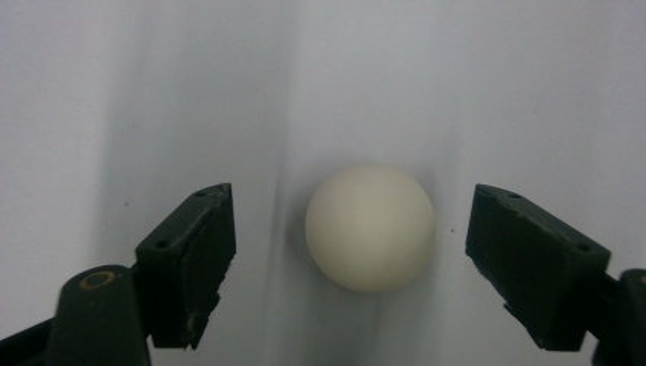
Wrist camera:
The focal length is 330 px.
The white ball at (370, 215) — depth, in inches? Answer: approximately 3.8 in
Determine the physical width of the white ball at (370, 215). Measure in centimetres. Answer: approximately 4.0 cm
